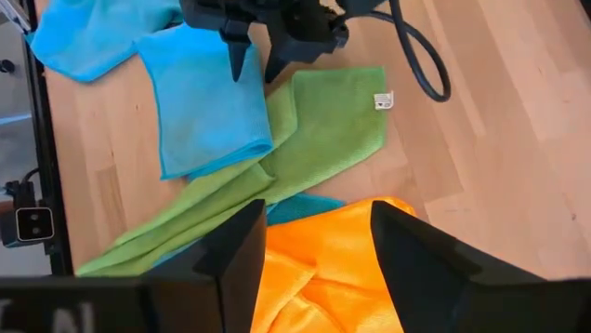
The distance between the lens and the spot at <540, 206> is 33.0 centimetres.
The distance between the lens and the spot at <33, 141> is 45.0 centimetres.
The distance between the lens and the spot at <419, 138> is 36.0 centimetres.
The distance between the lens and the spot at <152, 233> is 38.4 centimetres.
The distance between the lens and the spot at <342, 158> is 36.1 centimetres.
